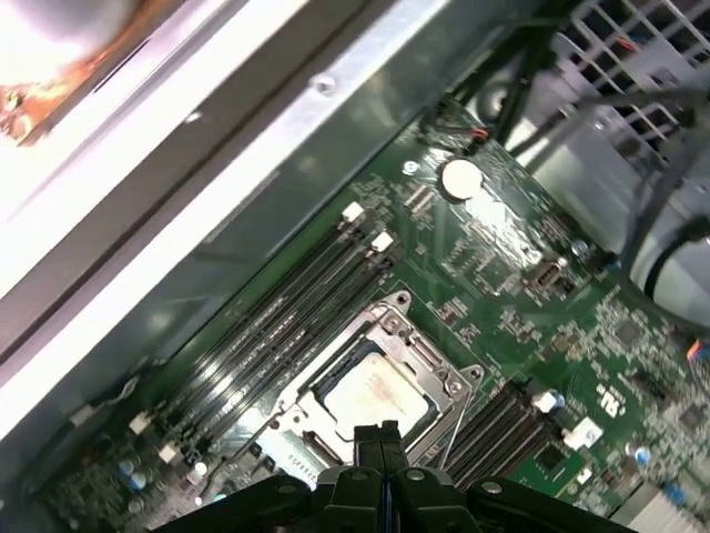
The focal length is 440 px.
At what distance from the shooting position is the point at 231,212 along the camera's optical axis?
0.274ft

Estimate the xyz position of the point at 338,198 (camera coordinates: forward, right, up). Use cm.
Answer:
(23.1, -0.7, 3.8)

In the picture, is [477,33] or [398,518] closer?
[398,518]

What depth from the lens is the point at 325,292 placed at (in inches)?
9.04

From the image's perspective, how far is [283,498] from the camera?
0.326ft

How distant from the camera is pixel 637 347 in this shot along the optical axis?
0.24 metres

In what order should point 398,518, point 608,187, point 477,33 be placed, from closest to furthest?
point 398,518 < point 477,33 < point 608,187

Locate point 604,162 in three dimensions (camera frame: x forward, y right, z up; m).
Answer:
(0.249, 0.144, 0.062)

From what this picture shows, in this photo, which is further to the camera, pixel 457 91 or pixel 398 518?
pixel 457 91

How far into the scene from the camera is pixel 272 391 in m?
0.23

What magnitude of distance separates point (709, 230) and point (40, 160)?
0.38 metres

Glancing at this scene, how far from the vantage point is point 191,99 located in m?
0.26

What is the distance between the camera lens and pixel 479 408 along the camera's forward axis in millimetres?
232

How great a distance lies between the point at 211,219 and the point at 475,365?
0.608ft

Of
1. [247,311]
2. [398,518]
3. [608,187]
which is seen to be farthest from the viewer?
[608,187]

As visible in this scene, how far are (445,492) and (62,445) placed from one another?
17.4 centimetres

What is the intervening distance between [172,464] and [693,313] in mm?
301

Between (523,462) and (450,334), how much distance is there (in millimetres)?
75

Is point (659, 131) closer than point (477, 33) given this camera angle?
No

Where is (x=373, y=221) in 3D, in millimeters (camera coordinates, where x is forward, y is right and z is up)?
(215, 10, 24)

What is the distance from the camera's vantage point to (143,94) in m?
0.25

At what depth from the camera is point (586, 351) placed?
0.23 meters

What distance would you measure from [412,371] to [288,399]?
6.5 centimetres
